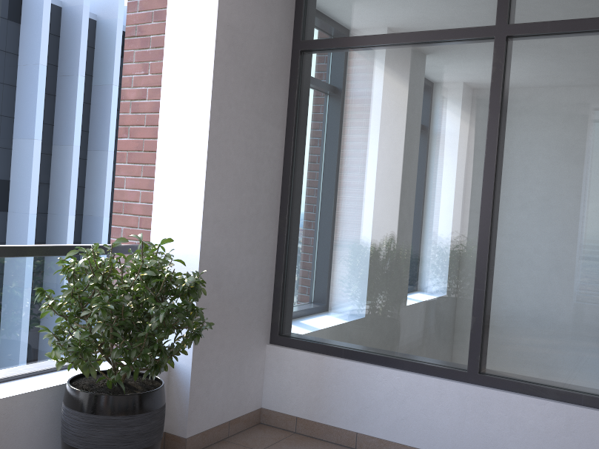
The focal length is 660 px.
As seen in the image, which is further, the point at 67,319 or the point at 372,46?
the point at 372,46

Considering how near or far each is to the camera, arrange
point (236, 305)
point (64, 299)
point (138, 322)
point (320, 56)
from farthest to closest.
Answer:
1. point (320, 56)
2. point (236, 305)
3. point (64, 299)
4. point (138, 322)

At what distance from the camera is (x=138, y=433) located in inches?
106

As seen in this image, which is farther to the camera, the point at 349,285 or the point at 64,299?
the point at 349,285

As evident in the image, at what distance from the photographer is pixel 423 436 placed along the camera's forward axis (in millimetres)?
3617

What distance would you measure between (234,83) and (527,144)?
1.59 meters

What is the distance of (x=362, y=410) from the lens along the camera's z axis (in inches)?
149

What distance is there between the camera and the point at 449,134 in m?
3.65

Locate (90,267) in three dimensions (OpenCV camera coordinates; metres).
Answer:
(-0.85, 0.17, 2.64)

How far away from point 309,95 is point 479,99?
1.04 m

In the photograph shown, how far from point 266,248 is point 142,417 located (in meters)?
1.56

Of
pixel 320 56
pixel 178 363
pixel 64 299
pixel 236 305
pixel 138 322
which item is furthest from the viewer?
pixel 320 56

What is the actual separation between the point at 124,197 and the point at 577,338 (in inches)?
99.2

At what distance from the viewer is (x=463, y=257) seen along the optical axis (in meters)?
3.59

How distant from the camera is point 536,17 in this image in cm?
344

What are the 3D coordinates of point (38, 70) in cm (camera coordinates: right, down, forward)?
(-2347, -1387, 5832)

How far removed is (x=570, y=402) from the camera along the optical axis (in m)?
3.30

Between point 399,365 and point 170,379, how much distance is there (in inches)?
50.3

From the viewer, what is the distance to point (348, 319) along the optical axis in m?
3.92

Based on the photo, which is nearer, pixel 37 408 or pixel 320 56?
pixel 37 408

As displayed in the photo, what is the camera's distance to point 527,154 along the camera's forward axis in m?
3.45

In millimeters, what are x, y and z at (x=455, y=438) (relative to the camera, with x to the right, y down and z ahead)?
(831, 1140, 3534)

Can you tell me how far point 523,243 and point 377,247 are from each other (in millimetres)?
803
